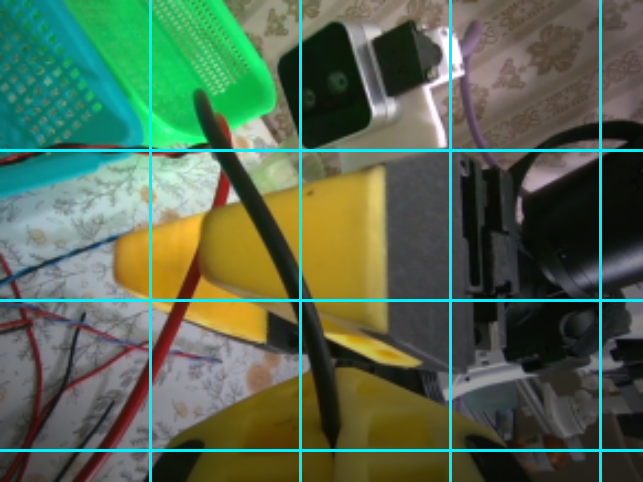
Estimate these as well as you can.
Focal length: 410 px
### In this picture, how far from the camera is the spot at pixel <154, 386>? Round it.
38 centimeters.

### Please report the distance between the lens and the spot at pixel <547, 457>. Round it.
73 centimeters.

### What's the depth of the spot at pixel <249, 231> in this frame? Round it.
8 centimeters.

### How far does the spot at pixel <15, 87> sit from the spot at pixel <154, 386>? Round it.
29 centimeters.

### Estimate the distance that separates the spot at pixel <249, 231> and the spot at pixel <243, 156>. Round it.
58 centimeters.

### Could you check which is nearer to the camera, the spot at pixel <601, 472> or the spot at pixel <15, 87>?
The spot at pixel <15, 87>.

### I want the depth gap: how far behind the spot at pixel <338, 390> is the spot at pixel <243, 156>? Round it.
55 centimeters.

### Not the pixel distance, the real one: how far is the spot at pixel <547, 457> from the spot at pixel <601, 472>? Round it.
211 centimeters.

